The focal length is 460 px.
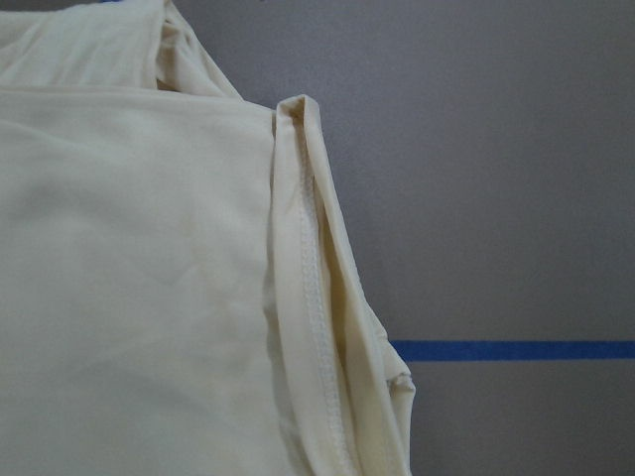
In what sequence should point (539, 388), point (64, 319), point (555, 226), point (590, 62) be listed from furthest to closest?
point (590, 62) > point (555, 226) > point (539, 388) > point (64, 319)

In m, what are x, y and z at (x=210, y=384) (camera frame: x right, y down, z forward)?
(-0.043, 0.060, 0.185)

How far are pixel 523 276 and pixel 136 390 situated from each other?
0.203 metres

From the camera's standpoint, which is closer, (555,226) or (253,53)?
(253,53)

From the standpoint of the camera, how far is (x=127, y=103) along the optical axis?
20.4 centimetres

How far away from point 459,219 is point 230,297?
132 millimetres

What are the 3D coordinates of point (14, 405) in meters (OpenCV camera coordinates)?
(-0.107, 0.060, 0.161)

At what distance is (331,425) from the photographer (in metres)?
0.194

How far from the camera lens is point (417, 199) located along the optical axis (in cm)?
24.7

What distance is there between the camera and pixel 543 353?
24.5 cm

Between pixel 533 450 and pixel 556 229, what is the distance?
0.403 ft

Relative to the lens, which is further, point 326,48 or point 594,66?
point 594,66

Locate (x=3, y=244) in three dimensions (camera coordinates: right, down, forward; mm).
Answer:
(-122, 3, 177)

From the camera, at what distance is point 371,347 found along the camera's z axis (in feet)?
0.666

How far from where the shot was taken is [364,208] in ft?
0.774

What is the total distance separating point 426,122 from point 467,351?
12.8 cm

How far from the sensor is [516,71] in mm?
293

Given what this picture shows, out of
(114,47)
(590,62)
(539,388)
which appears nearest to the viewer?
(114,47)

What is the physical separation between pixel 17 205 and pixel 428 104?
0.692ft

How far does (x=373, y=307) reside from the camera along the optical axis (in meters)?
0.223

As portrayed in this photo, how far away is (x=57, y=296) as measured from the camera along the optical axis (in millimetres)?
174

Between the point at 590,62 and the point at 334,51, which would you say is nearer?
the point at 334,51

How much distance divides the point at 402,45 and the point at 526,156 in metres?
0.100
